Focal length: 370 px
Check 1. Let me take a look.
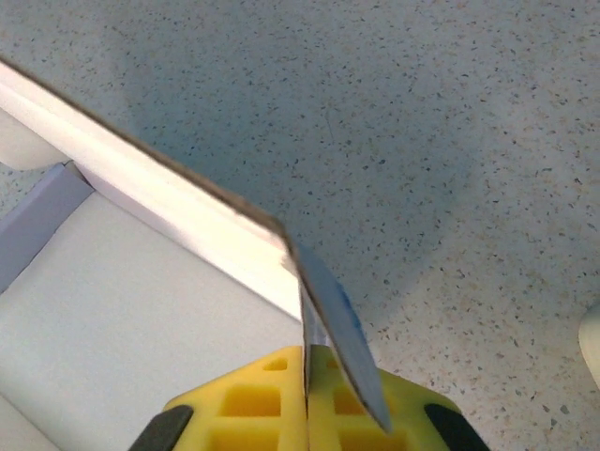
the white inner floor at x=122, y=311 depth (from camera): 9.0 in
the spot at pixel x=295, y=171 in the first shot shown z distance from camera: 9.8 in
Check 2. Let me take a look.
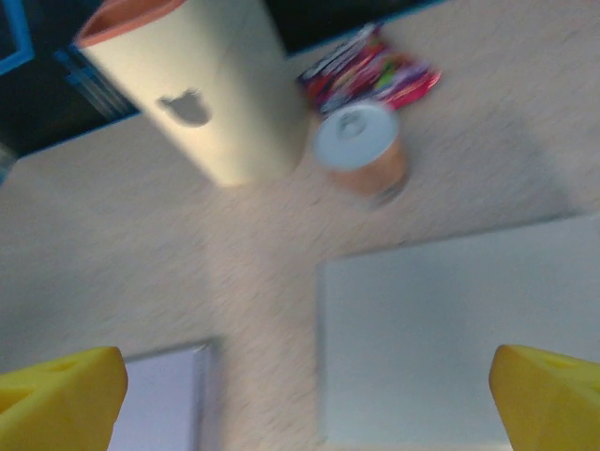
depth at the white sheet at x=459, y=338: 8.9 in
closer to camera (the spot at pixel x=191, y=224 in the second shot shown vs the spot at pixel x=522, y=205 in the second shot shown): The spot at pixel x=522, y=205 in the second shot shown
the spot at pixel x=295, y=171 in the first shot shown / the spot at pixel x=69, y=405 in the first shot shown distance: 7.8 in
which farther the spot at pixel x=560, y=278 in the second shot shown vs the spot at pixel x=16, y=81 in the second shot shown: The spot at pixel x=16, y=81 in the second shot shown
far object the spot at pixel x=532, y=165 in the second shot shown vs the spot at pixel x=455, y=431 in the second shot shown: The spot at pixel x=532, y=165 in the second shot shown
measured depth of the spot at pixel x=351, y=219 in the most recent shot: 13.6 in
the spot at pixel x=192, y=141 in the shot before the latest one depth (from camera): 10.4 in
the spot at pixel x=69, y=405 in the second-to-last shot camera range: 8.4 in
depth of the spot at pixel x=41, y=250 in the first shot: 9.7 in
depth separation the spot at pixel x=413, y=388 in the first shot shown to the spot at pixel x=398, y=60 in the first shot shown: 7.9 in
